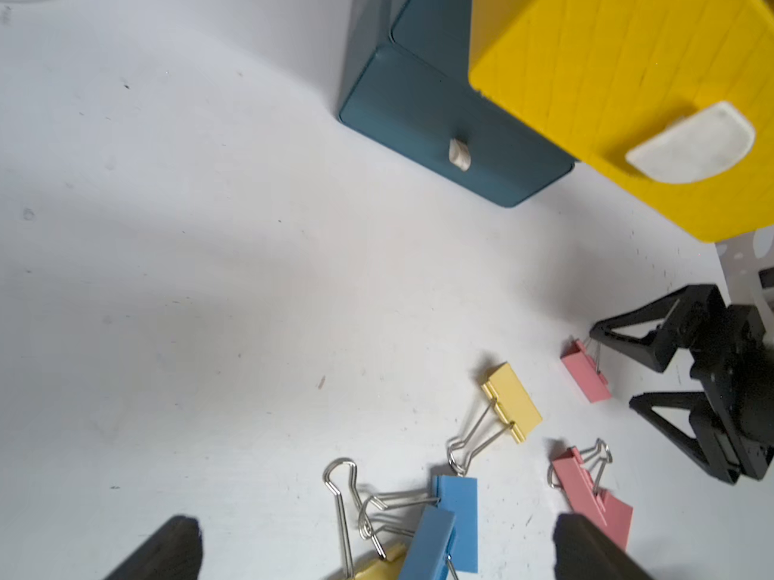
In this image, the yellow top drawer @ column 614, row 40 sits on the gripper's right.
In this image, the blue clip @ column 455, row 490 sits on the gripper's right.
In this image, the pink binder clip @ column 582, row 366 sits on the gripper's right.
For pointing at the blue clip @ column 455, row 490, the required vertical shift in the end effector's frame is down.
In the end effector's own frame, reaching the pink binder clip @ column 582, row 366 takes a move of 0.188 m right, 0.127 m down and 0.241 m forward.
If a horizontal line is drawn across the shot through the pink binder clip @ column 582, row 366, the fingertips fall below it.
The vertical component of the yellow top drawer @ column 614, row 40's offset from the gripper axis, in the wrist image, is 0.100 m up.
